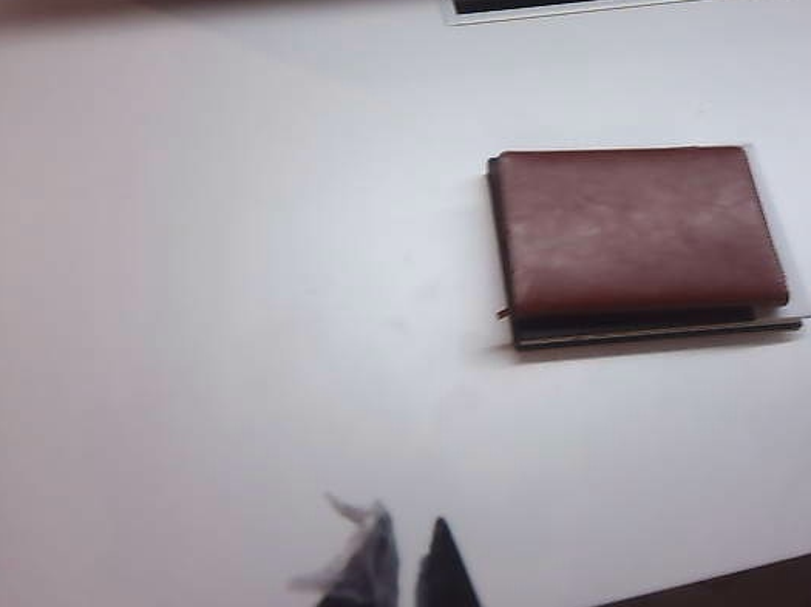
Question: The black book at [658, 331] doesn't move. Which direction in the frame, up or down, does the red book at [638, 232] have to travel to reach it?
(A) up
(B) down
Answer: (B) down

Question: Estimate the width of the red book at [638, 232]: is it below 50 cm?
(A) Yes
(B) No
Answer: (A) Yes

Question: left or right: which way must the black book at [658, 331] shift to be centred horizontally in the frame?
(A) left
(B) right
Answer: (A) left

